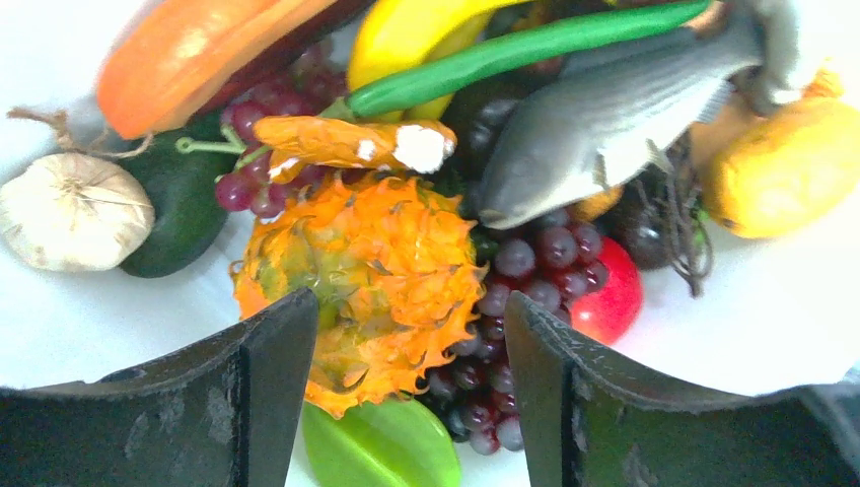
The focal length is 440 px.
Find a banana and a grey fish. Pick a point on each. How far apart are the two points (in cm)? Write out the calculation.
Banana: at (404, 27), depth ≈ 18.3 cm
Grey fish: at (571, 151), depth ≈ 19.9 cm
Difference in the image plane ≈ 9.0 cm
Depth difference = 19.9 − 18.3 = 1.6 cm
Total distance = √(difference in the image plane² + depth difference²) = √(9.0² + 1.6²) = 9.1 cm
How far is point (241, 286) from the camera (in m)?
0.17
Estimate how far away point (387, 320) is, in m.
0.15
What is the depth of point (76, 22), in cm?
14.2
